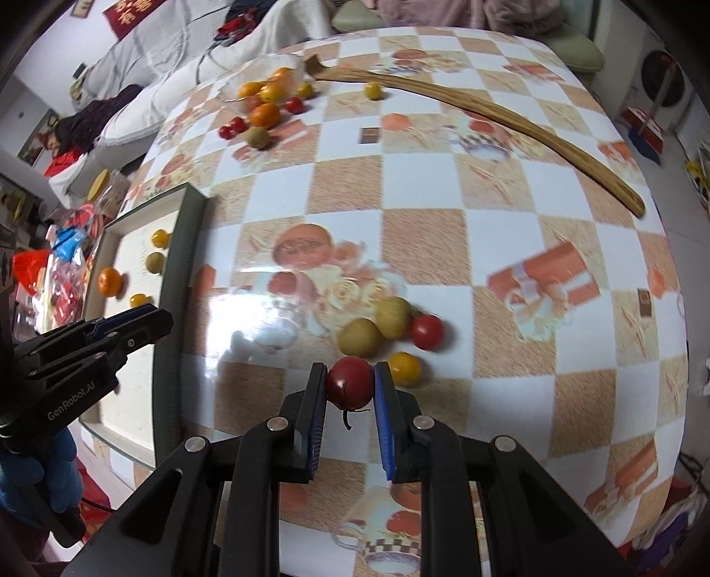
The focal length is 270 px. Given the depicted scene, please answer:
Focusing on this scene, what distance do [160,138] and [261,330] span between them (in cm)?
49.3

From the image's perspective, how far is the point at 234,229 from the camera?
24.1 centimetres

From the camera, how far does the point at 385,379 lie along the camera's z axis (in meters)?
0.101

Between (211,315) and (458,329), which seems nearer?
(458,329)

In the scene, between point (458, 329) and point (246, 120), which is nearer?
point (458, 329)

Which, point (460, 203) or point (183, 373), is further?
point (183, 373)

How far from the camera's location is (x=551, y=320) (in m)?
0.156

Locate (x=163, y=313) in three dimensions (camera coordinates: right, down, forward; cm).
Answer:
(-12.3, 0.7, 15.3)

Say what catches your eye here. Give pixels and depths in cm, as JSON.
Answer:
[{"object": "yellow tomato", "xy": [405, 369], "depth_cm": 15.9}, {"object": "red tomato", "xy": [426, 331], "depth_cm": 15.9}]

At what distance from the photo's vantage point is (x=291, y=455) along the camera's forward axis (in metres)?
0.066

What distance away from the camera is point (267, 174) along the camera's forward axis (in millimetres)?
251

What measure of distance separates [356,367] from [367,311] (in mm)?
83

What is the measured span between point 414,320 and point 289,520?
0.181m

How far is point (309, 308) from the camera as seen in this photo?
20.2 centimetres

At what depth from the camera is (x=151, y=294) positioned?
0.806 feet

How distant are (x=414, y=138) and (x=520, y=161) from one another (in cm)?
10.4

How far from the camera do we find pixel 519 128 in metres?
0.192

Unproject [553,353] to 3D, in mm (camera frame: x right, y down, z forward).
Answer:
(145, 35, 151)
